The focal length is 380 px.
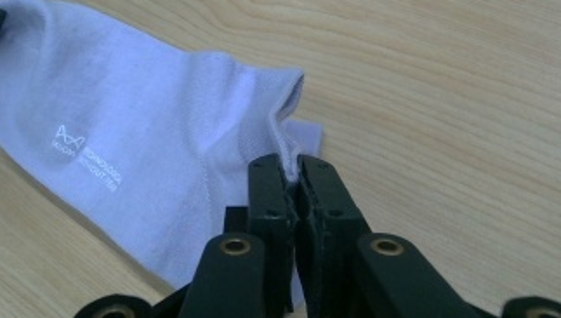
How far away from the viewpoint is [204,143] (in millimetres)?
133

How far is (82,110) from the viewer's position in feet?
0.53

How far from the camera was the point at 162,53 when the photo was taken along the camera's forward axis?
0.17 meters

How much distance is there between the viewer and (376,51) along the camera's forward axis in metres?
0.21

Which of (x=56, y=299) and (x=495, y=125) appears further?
(x=495, y=125)

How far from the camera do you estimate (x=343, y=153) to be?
0.590 ft

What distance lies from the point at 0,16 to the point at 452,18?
22.9cm

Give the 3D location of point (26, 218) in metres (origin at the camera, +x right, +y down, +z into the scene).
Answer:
(-0.119, 0.028, 0.168)

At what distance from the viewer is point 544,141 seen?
18.0 centimetres

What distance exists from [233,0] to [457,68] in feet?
0.44

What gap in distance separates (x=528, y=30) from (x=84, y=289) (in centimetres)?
25.7

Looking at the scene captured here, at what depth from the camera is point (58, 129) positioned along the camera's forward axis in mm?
162

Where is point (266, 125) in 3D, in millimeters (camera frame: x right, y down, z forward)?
(-4, -10, 114)

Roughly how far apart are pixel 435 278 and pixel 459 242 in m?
0.11

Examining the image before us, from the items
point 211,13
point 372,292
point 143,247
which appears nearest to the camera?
point 372,292

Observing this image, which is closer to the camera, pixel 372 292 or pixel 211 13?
pixel 372 292

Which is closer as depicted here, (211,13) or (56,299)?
(56,299)

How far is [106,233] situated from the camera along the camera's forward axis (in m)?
0.16

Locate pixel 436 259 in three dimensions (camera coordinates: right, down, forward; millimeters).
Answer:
(63, 41, 156)

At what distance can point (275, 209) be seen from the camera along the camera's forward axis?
0.08 meters

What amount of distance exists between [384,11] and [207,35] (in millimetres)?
104

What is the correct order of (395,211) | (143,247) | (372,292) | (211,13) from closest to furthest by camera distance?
(372,292) < (143,247) < (395,211) < (211,13)

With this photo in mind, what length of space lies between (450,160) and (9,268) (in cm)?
20.3
